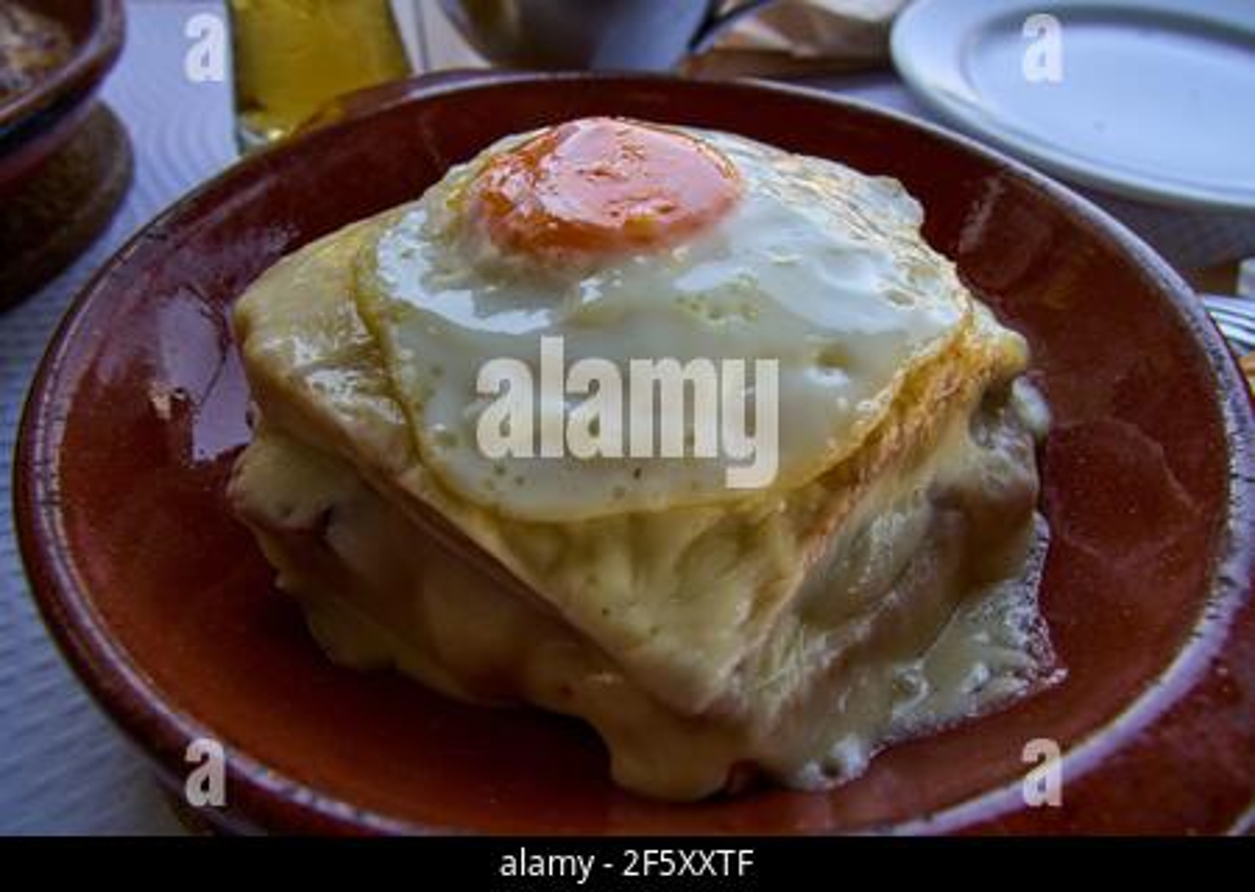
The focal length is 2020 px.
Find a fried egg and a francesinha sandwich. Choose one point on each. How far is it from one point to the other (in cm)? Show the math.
Fried egg: at (651, 296), depth ≈ 31.4 cm
Francesinha sandwich: at (656, 452), depth ≈ 29.9 cm
Gap in the image plane ≈ 2.4 cm
Depth gap = 31.4 - 29.9 = 1.5 cm
Total distance = √(gap in the image plane² + depth gap²) = √(2.4² + 1.5²) = 2.8 cm
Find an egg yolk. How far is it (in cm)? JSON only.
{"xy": [603, 190], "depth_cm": 32.9}
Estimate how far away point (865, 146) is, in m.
0.414
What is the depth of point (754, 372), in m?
0.308
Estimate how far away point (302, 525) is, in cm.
32.2
